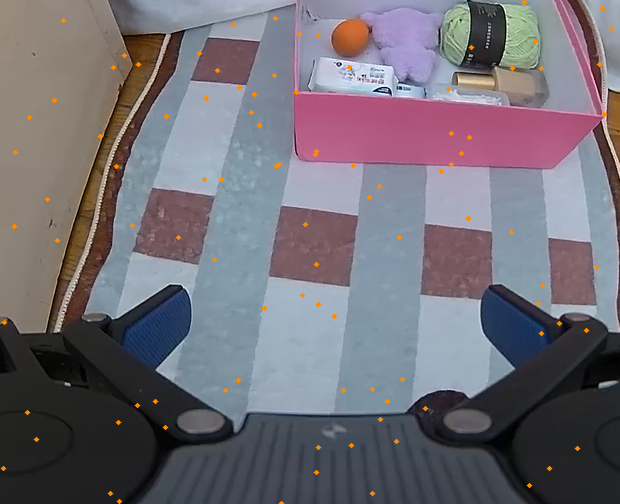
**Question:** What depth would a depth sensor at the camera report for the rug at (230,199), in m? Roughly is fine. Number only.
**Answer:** 0.42

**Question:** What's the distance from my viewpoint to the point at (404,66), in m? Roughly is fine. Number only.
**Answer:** 0.44

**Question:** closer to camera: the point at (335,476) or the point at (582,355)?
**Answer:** point at (335,476)

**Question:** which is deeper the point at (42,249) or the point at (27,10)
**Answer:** point at (42,249)

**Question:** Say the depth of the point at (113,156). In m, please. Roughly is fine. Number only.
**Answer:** 0.43

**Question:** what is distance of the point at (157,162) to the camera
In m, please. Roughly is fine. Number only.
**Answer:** 0.43

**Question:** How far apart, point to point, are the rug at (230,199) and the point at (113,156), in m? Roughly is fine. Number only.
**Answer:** 0.14

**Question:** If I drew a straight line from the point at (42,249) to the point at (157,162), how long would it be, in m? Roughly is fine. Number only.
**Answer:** 0.15

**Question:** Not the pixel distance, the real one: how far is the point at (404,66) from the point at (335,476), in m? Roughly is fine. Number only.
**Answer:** 0.45

